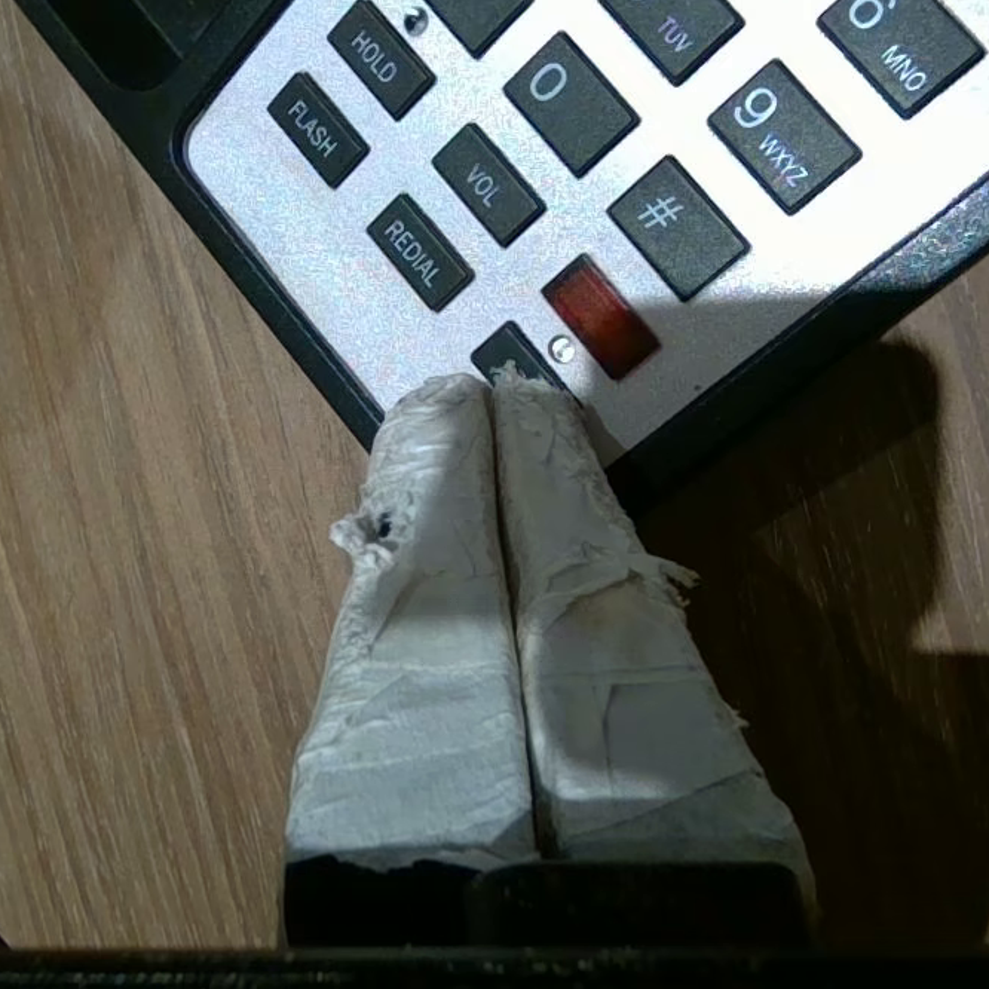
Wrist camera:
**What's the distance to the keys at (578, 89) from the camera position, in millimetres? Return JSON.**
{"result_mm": 115}

